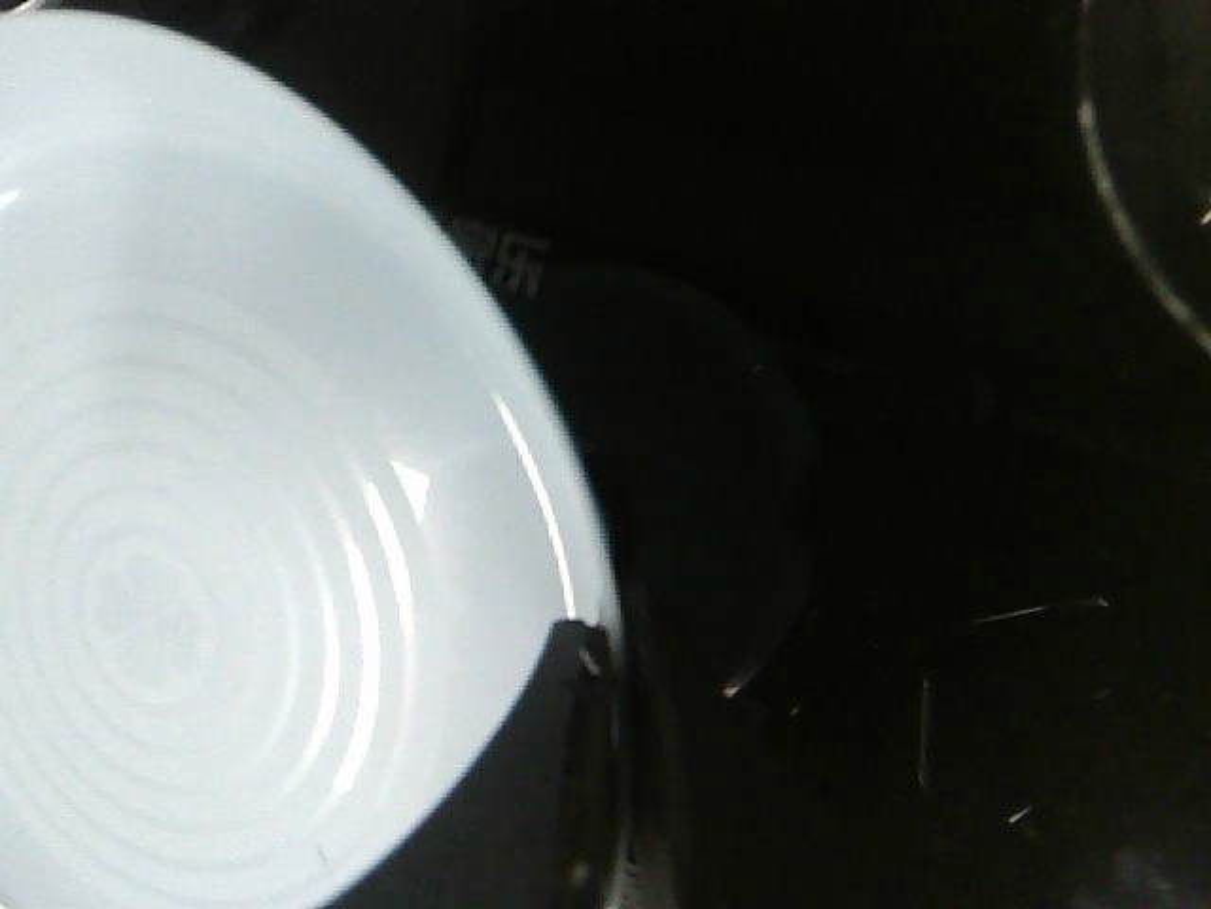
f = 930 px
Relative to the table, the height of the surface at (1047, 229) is 0.0 cm.
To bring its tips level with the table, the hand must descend 11.0 cm.
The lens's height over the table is 22.2 cm.
